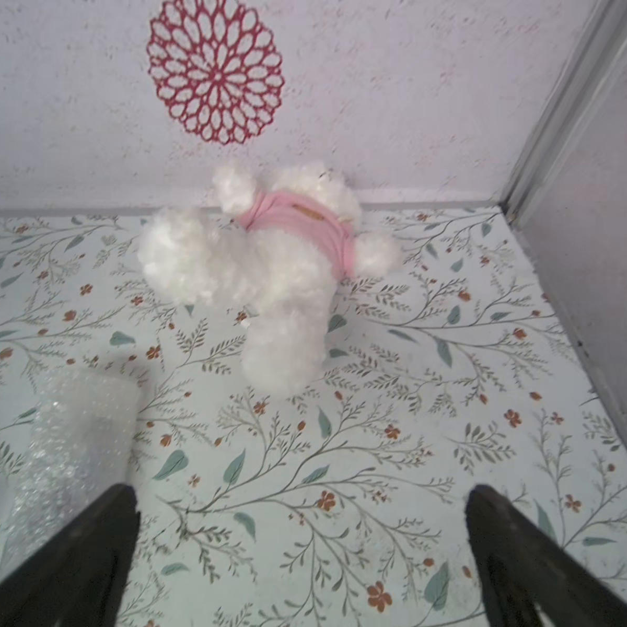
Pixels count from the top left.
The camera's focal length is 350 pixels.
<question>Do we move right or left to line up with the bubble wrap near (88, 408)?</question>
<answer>left</answer>
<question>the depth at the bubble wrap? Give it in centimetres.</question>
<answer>approximately 32.4 cm</answer>
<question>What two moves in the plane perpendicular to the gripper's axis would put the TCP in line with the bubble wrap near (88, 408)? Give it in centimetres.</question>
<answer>left: 20.0 cm; down: 13.4 cm</answer>
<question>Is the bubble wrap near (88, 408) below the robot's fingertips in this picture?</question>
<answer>no</answer>
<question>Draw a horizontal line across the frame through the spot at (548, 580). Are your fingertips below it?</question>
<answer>no</answer>
